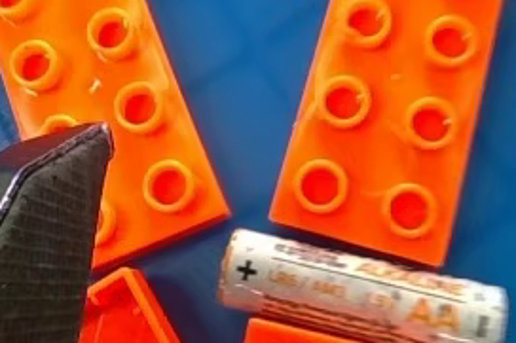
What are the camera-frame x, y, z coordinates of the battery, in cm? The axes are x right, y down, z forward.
1.5, 3.4, 12.2
